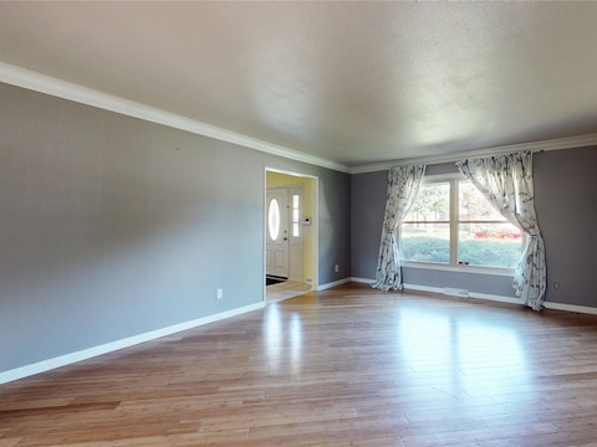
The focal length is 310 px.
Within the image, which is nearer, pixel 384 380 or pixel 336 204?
pixel 384 380

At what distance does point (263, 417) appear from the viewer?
2.08m

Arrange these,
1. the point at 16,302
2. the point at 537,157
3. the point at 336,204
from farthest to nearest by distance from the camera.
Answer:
1. the point at 336,204
2. the point at 537,157
3. the point at 16,302

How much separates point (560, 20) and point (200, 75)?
250 cm

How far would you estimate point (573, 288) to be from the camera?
4.14m

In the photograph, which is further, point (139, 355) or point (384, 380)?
point (139, 355)

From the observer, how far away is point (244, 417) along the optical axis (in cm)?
209

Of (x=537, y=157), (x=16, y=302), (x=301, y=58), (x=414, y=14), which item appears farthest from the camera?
(x=537, y=157)

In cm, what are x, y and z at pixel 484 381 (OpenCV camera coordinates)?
(151, 129, 240)

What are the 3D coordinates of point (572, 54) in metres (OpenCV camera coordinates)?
(1.95, -1.21, 2.05)

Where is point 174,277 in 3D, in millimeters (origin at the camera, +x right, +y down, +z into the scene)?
(-1421, 631, 3738)

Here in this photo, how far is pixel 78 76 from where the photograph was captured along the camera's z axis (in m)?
2.75

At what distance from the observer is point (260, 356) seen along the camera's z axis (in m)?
3.02

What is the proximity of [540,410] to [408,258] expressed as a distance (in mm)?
3922

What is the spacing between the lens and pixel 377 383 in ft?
8.06

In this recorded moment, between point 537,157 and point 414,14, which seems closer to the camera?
point 414,14

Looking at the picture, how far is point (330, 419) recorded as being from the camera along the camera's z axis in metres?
2.04

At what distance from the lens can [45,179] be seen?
2854 millimetres

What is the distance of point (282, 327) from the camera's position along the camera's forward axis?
3843mm

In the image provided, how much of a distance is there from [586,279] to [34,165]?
6517 millimetres

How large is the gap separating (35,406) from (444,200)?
18.7ft

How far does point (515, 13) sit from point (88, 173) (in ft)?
11.7

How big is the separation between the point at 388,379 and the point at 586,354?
6.86ft
